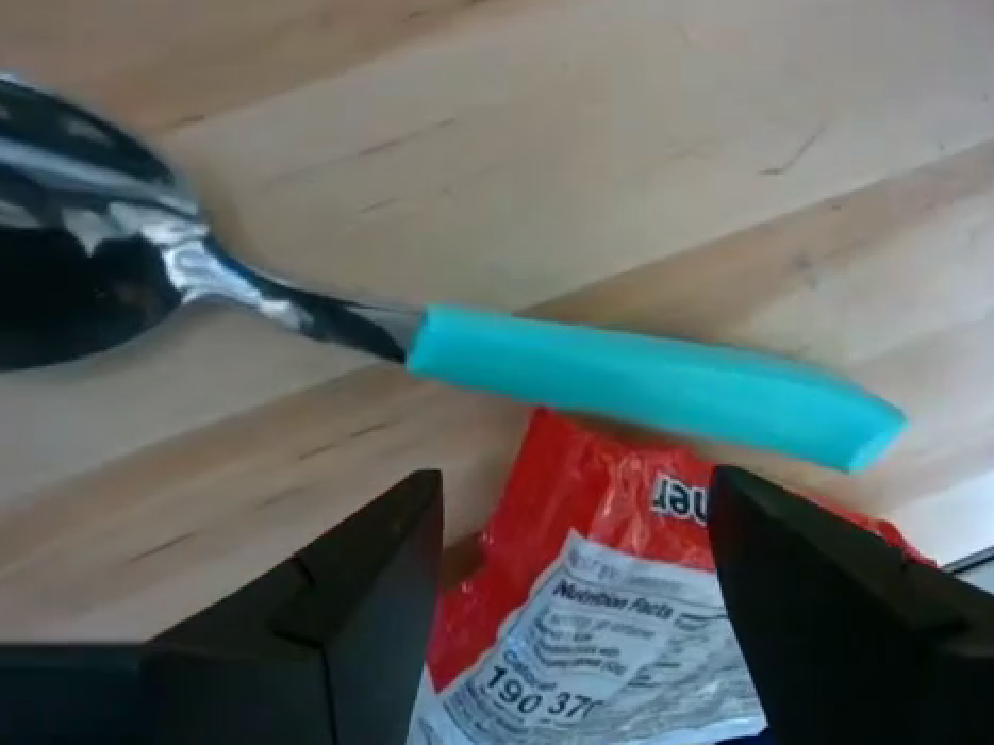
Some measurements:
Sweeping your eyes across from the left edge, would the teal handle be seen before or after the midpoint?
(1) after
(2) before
(1)
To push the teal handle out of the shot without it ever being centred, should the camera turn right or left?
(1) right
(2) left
(2)
